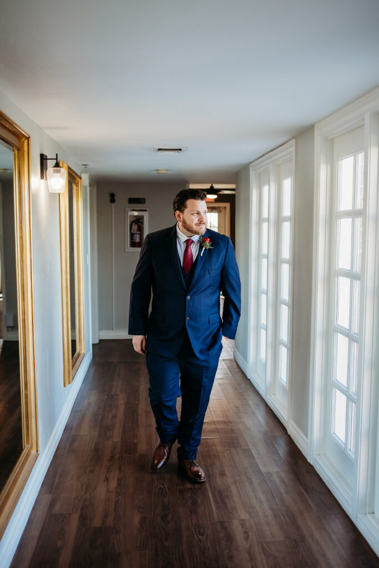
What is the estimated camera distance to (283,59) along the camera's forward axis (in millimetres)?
1868

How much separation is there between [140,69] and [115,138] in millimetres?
1533

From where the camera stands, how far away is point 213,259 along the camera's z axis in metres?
2.81

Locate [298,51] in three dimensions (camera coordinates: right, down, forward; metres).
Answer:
(0.41, -0.87, 1.78)

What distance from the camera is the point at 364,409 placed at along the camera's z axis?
92.8 inches

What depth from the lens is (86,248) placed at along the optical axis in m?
5.54

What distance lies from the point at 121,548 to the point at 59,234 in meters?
2.27

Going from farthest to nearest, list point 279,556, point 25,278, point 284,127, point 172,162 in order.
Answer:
point 172,162 > point 284,127 > point 25,278 > point 279,556

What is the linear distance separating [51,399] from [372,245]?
2.27 metres

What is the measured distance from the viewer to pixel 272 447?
329cm

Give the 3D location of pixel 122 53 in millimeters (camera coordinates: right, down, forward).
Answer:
(-253, -875, 1803)

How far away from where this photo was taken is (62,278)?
3764 mm

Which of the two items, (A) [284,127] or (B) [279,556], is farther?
(A) [284,127]

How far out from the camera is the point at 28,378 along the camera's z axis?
8.56 feet

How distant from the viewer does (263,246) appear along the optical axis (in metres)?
4.65

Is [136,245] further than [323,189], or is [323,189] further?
[136,245]

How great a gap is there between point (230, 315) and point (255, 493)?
1.03 meters

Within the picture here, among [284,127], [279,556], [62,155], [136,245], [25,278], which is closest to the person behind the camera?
[279,556]

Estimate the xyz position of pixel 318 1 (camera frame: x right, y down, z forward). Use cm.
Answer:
(38, -83, 140)

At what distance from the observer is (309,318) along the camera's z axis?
10.2 feet

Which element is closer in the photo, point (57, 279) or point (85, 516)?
point (85, 516)

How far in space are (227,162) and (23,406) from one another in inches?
124

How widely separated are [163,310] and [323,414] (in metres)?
1.23
